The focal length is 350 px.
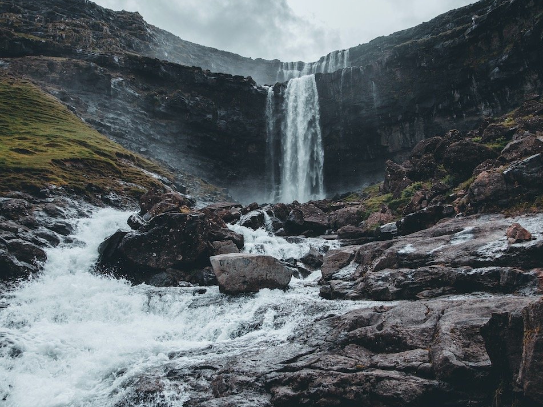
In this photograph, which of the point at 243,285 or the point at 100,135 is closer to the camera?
the point at 243,285

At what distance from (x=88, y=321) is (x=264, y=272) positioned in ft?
23.4

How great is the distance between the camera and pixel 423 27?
222ft

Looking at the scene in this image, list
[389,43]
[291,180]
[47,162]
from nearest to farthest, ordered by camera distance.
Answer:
[47,162]
[291,180]
[389,43]

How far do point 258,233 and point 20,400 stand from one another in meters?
17.3

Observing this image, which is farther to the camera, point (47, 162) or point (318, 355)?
point (47, 162)

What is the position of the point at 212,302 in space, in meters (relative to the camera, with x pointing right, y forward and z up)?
(-2.45, 14.55, -4.10)

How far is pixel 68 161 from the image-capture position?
1213 inches

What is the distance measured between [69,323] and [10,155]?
69.3 feet

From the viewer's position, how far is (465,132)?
4725cm

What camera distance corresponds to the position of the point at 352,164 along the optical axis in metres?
58.6

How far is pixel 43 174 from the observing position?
25.9 meters

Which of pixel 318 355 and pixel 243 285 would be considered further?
pixel 243 285

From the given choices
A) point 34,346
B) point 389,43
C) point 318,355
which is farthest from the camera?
point 389,43

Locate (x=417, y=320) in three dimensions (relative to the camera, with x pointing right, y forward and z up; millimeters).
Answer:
(3407, 8306, -2747)

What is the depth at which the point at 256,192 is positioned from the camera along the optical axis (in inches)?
2430

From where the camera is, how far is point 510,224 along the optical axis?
13280mm

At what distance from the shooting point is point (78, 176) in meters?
29.0

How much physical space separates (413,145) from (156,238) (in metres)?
45.1

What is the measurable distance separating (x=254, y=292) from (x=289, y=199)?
43.4 meters

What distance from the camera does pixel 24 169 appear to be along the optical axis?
2522 centimetres

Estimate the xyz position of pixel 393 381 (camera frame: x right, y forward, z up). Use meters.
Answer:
(2.15, 6.24, -3.14)

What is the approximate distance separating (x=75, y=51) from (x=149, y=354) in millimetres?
67857
